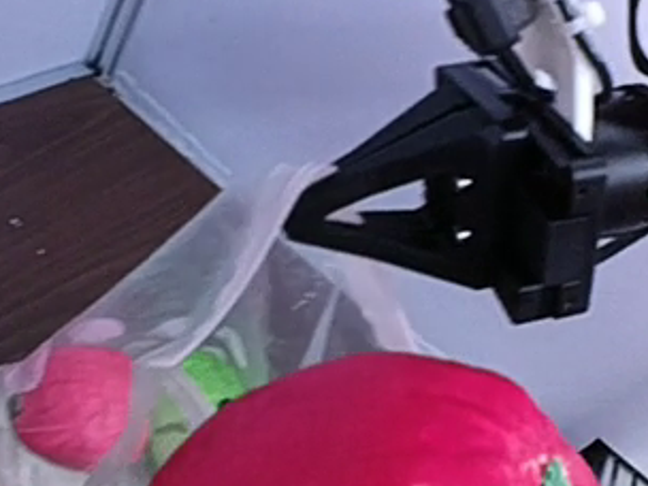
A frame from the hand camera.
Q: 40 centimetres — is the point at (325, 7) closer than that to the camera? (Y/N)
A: N
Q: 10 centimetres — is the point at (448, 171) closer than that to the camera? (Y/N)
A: N
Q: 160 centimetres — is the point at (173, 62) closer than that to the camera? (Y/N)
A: Y
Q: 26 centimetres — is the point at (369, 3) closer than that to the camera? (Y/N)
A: N
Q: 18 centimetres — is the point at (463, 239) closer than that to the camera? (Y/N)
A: N
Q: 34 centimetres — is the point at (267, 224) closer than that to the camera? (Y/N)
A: Y
